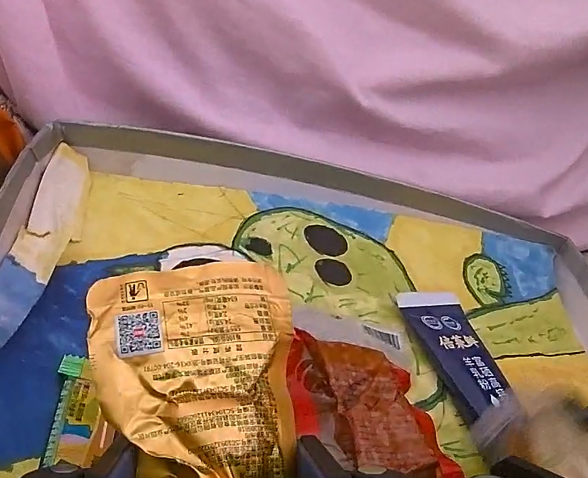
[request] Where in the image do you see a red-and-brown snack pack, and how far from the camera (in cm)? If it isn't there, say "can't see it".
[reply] column 361, row 407, 18.7 centimetres
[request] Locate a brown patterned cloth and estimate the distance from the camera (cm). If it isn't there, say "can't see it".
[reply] can't see it
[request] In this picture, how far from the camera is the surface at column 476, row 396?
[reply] The depth is 22.8 centimetres.
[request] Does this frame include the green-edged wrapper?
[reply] yes
